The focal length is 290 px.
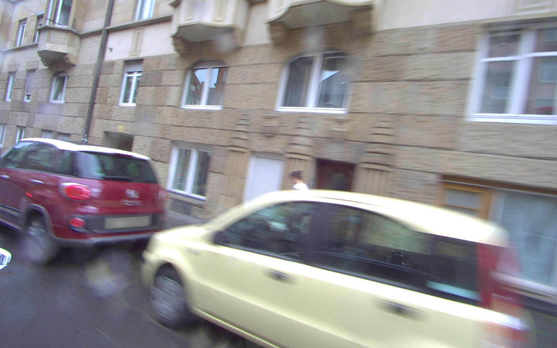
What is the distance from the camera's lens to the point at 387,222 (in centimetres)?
200

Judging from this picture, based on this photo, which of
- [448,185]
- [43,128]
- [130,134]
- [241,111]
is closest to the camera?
[448,185]

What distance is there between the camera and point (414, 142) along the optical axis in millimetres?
5806

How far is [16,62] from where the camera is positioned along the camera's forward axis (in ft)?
57.8

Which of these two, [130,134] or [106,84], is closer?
[130,134]

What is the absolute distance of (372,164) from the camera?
600 centimetres

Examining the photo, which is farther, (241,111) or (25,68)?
(25,68)

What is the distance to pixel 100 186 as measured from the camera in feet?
12.7

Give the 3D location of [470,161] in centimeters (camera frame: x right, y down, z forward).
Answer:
(351, -35, 527)

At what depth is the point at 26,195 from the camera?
4.02 m

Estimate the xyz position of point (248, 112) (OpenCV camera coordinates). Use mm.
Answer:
(-866, -1870, 7985)

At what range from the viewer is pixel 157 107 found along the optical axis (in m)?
10.1

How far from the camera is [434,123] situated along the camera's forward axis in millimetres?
5635

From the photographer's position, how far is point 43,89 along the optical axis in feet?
49.7

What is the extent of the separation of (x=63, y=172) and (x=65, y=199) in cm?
56

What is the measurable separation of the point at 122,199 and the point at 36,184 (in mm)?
1149

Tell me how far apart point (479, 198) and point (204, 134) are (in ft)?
23.4

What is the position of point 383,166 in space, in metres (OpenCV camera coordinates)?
(2.13, -0.30, 5.84)

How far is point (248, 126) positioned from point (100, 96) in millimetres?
8314

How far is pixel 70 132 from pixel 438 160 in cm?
1492

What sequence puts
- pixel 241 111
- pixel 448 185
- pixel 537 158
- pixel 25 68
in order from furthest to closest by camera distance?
pixel 25 68 → pixel 241 111 → pixel 448 185 → pixel 537 158

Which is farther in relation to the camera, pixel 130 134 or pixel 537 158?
pixel 130 134

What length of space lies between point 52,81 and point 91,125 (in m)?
5.30
